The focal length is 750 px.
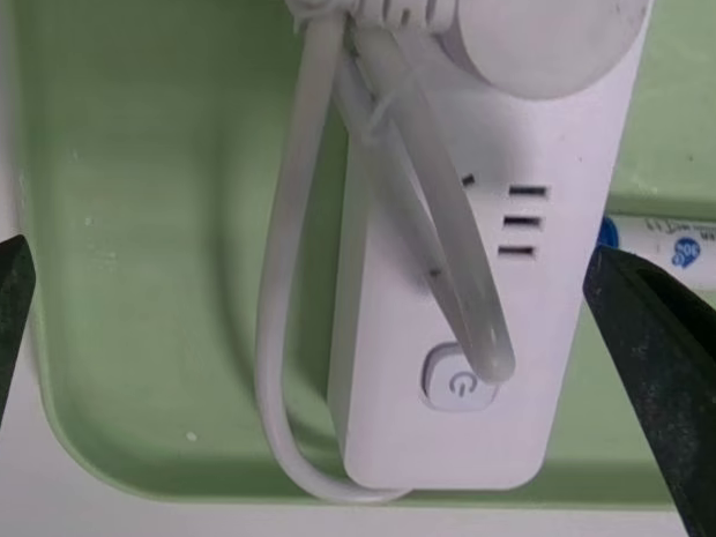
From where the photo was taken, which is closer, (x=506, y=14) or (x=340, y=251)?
(x=506, y=14)

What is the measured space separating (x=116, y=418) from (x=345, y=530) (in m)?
0.08

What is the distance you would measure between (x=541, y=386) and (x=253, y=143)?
85mm

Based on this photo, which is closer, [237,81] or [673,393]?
[673,393]

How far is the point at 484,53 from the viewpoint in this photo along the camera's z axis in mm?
124

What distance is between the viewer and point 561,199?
0.15 metres

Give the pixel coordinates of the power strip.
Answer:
(492, 271)

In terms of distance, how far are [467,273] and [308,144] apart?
37 millimetres

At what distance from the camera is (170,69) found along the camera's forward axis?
0.16m

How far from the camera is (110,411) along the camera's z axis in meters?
0.20

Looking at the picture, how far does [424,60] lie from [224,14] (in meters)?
0.05

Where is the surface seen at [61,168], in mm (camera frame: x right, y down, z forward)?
(-70, -24, 167)

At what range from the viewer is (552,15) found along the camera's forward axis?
124 millimetres

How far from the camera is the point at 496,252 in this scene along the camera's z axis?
157 millimetres

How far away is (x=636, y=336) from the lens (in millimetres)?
112

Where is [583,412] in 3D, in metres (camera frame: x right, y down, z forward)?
(0.061, 0.040, 0.215)

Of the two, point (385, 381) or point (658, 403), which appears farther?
point (385, 381)

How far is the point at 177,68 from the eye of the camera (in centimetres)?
16.3
